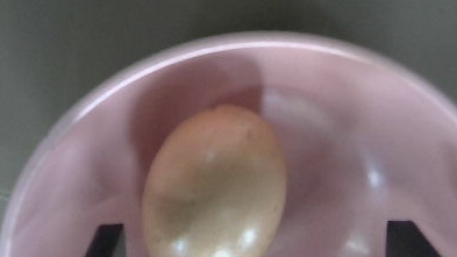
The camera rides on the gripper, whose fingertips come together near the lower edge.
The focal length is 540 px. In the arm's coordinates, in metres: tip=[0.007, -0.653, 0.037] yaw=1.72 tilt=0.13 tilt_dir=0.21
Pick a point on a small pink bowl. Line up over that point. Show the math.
Small pink bowl: pixel (395, 144)
Going straight down, the gripper lands at: (253, 244)
Gap right in the picture ≈ 0.044 m
Gap up in the picture ≈ 0.029 m
Picture right, in the arm's axes = (cos(yaw), sin(yaw)) = (cos(1.72), sin(1.72)) = (-0.149, 0.989)
Picture up, in the arm's axes = (-sin(yaw), cos(yaw)) = (-0.989, -0.149)
Move = gap right × picture right + gap up × picture up = 0.044 × (-0.149, 0.989) + 0.029 × (-0.989, -0.149) = (-0.035, 0.039) m
Goal = tip + move = (0.007, -0.653) + (-0.035, 0.039) = (-0.028, -0.614) m
Distance to move = √((-0.035)² + 0.039²) = 0.052 m
Lined up already (within 0.02 m)? 0.052 ≥ 0.02, so no
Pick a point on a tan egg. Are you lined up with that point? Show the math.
Tan egg: pixel (214, 194)
Going straight down, the gripper lands at: (253, 244)
Gap right in the picture ≈ -0.011 m
Gap up in the picture ≈ 0.018 m
Picture right, in the arm's axes = (cos(yaw), sin(yaw)) = (cos(1.72), sin(1.72)) = (-0.149, 0.989)
Picture up, in the arm's axes = (-sin(yaw), cos(yaw)) = (-0.989, -0.149)
Move = gap right × picture right + gap up × picture up = -0.011 × (-0.149, 0.989) + 0.018 × (-0.989, -0.149) = (-0.016, -0.014) m
Goal = tip + move = (0.007, -0.653) + (-0.016, -0.014) = (-0.009, -0.667) m
Distance to move = √((-0.016)² + (-0.014)²) = 0.021 m
Lined up (within 0.02 m)? 0.021 ≥ 0.02, so no
